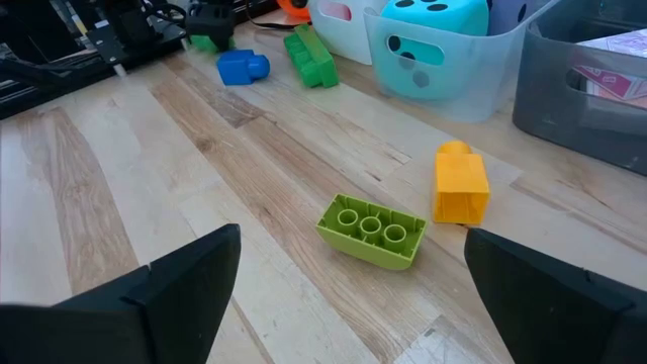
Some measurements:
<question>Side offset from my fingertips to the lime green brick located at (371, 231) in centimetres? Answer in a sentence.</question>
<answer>With respect to the gripper tips, the lateral displacement of the lime green brick located at (371, 231) is 1.8 centimetres to the right.</answer>
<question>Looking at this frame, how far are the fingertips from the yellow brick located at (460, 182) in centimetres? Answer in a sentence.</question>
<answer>From the end effector fingertips to the yellow brick located at (460, 182) it is 12.7 centimetres.</answer>
